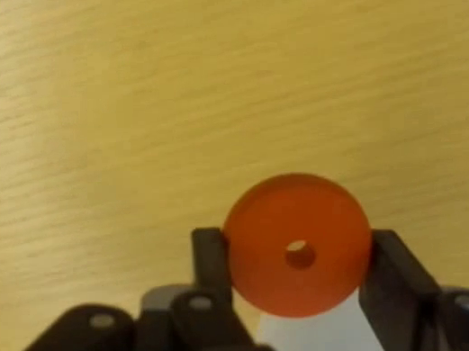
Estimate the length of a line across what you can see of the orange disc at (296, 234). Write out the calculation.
True span: about 3.6 cm
Edges: (288, 175), (309, 315)
Apparent span = sqrt((309 - 288)^2 + (315 - 175)^2) = 142 px
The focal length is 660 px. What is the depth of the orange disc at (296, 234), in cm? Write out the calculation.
Distance = focal length * true span / apparent span = 660 * 3.6 / 142 = 16.7 cm
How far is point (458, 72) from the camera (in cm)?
26.0
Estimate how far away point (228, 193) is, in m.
0.289
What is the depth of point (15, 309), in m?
0.322
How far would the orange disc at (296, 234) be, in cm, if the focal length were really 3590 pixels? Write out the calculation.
Distance = focal length * true span / apparent span = 3590 * 3.6 / 142 = 91.0 cm
